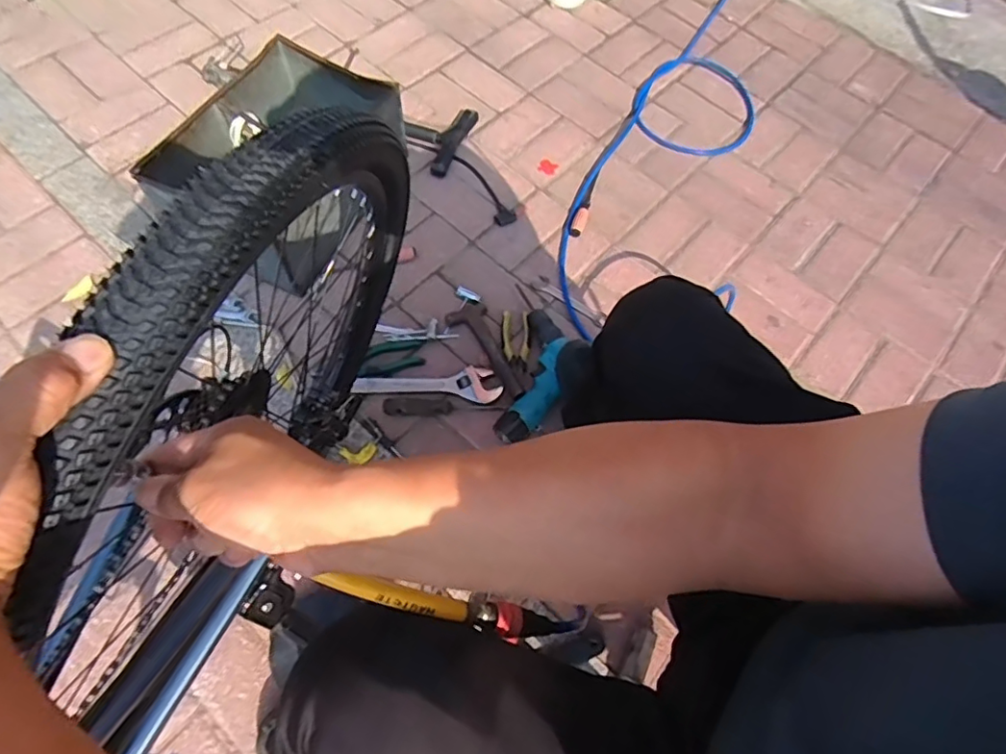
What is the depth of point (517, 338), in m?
0.964
